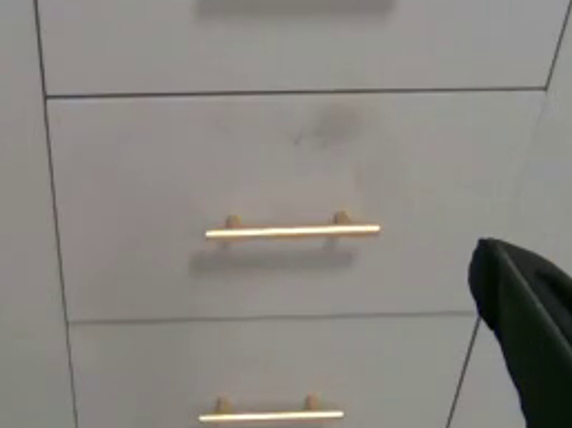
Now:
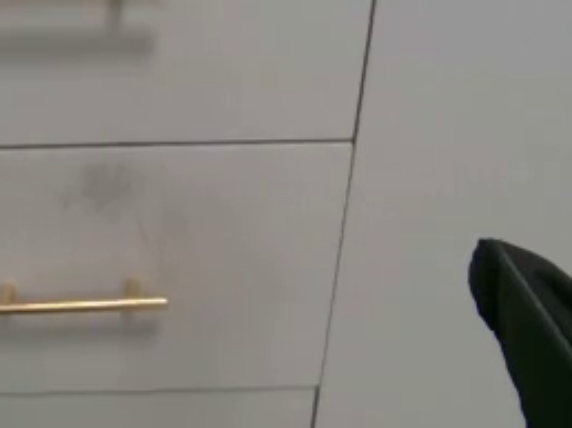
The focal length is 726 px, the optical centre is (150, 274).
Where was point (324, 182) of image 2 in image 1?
[515, 122]
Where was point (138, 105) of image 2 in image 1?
[373, 55]
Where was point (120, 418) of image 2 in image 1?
[305, 342]
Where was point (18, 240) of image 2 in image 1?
[251, 176]
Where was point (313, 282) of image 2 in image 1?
[491, 213]
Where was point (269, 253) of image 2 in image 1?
[459, 187]
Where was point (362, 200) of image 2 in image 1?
[544, 138]
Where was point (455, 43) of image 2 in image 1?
out of view
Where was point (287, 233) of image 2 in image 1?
[476, 169]
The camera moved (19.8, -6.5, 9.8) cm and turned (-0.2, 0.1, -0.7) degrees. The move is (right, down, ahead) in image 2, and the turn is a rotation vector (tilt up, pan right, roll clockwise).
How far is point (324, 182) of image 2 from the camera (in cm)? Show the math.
Same point in image 1: (515, 122)
Lens distortion: small
Without the rotation = (515, 122) rotated by (0.2, -0.1, 0.7) degrees = (516, 124)
Disparity in x = 516 − 324 = 192 px
Pixels from centre = 516 − 150 = 366 px
Depth = (focal length × move right − pixels from centre × move ahead) / disparity = (726 × 19.8 − 366 × 9.8) / 192 = (14374.8 − 3586.8) / 192 = 10788 / 192 = 56.2 cm
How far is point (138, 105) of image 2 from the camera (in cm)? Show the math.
Same point in image 1: (373, 55)
Lens distortion: small
Without the rotation = (373, 55) rotated by (0.2, -0.1, 0.7) degrees = (375, 55)
Disparity in x = 375 − 138 = 237 px
Pixels from centre = 375 − 150 = 225 px
Depth = (focal length × move right − pixels from centre × move ahead) / disparity = (726 × 19.8 − 225 × 9.8) / 237 = (14374.8 − 2205) / 237 = 12169.8 / 237 = 51.3 cm
